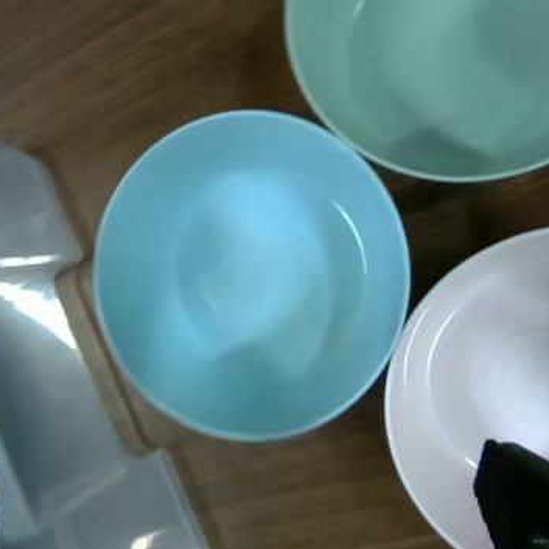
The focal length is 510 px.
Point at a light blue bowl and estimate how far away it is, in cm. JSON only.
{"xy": [251, 255], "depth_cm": 23.0}
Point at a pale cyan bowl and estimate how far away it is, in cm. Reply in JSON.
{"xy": [465, 87], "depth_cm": 20.3}
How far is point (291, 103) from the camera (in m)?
0.224
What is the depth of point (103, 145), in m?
0.251
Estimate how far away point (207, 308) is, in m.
0.235
